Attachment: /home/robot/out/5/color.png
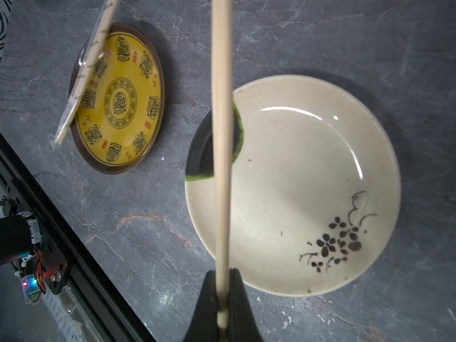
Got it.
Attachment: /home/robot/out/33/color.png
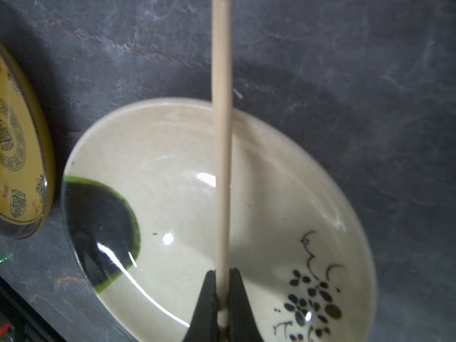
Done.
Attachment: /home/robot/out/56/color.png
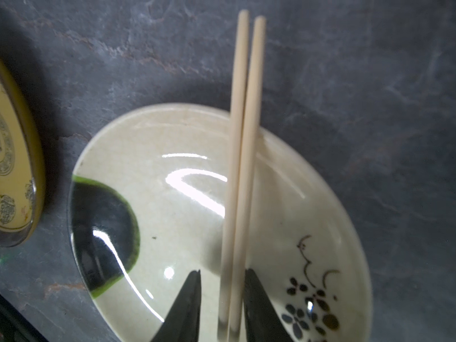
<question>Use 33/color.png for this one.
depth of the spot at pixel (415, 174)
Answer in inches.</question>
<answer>About 2.9 inches</answer>
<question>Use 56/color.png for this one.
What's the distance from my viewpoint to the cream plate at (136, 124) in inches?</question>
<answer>About 3.2 inches</answer>
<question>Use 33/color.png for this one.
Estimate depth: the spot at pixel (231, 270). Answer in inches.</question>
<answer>About 3.5 inches</answer>
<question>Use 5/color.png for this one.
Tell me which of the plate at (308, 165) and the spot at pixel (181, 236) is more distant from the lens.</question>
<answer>The spot at pixel (181, 236)</answer>
